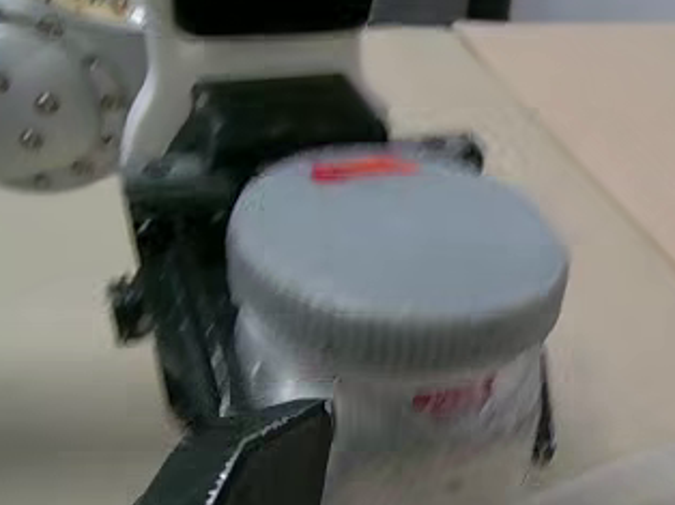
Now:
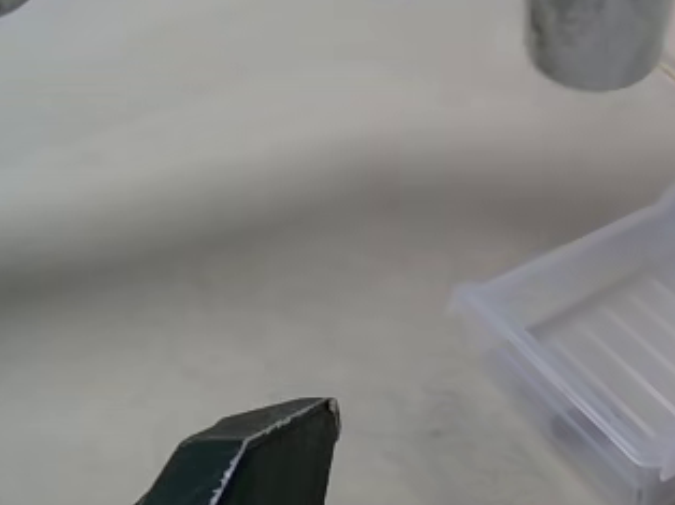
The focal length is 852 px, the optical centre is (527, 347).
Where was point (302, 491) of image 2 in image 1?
on the gripper
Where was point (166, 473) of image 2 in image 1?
on the gripper
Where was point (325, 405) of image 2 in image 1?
on the gripper
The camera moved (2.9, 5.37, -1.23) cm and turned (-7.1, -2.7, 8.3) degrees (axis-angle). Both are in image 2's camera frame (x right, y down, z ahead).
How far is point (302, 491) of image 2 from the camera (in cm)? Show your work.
Same point in image 1: it moves with the camera, so can't triangulate
Estimated depth ≈ 9.1 cm
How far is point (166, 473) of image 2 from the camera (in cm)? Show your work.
Same point in image 1: it moves with the camera, so can't triangulate
Estimated depth ≈ 7.2 cm
